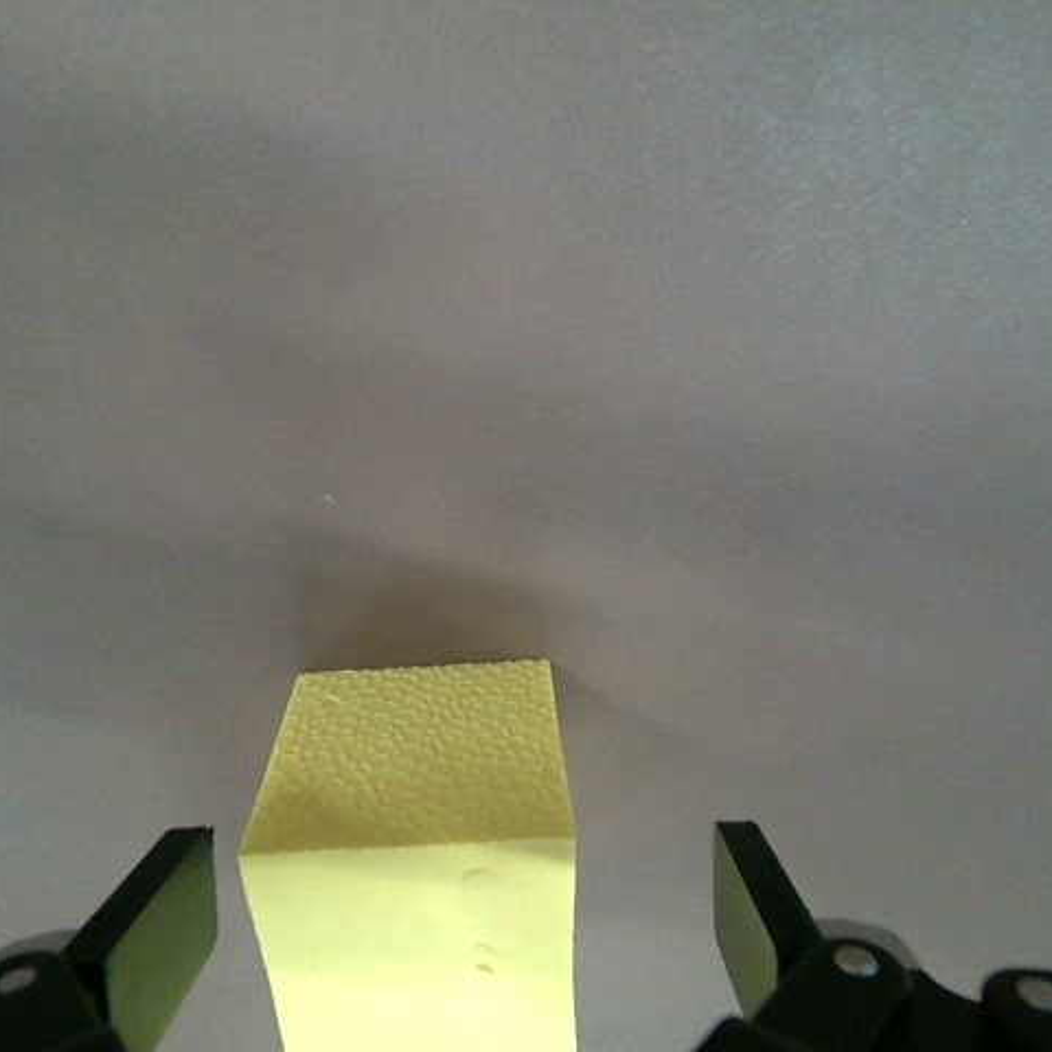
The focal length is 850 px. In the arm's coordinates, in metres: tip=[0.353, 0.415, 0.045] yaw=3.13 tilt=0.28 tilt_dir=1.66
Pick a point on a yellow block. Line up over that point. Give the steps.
Yellow block: pixel (410, 831)
Going straight down, the gripper lands at: (464, 838)
Gap right in the picture ≈ -0.009 m
Gap up in the picture ≈ 0.013 m
Picture right, in the arm's axes = (cos(yaw), sin(yaw)) = (cos(3.13), sin(3.13)) = (-1.000, 0.012)
Picture up, in the arm's axes = (-sin(yaw), cos(yaw)) = (-0.012, -1.000)
Move = gap right · picture right + gap up · picture up = -0.009 · (-1.000, 0.012) + 0.013 · (-0.012, -1.000) = (0.009, -0.013) m
New position = tip + move = (0.353, 0.415) + (0.009, -0.013) = (0.362, 0.402) m
Length of the move = √(0.009² + (-0.013)²) = 0.016 m
Lined up already (within 0.02 m)? 0.016 < 0.02, so yes
